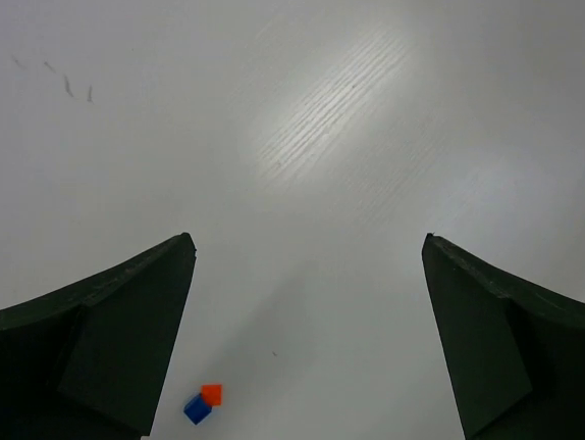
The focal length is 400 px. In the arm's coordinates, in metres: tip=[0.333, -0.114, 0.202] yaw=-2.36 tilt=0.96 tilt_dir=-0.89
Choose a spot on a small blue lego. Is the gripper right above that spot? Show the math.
Small blue lego: pixel (195, 409)
Going straight down, the gripper lands at: (283, 235)
Error right in the image ≈ -0.070 m
Error up in the image ≈ -0.139 m
Image right, in the arm's axes = (cos(yaw), sin(yaw)) = (cos(-2.36), sin(-2.36)) = (-0.710, -0.704)
Image up, in the arm's axes = (-sin(yaw), cos(yaw)) = (0.704, -0.710)
Move = error right × image right + error up × image up = -0.070 × (-0.710, -0.704) + (-0.139) × (0.704, -0.710) = (-0.048, 0.148) m
Target = tip + move = (0.333, -0.114) + (-0.048, 0.148) = (0.285, 0.034) m
Length of the move = √((-0.048)² + 0.148²) = 0.156 m
Lined up (within 0.02 m)? 0.156 ≥ 0.02, so no
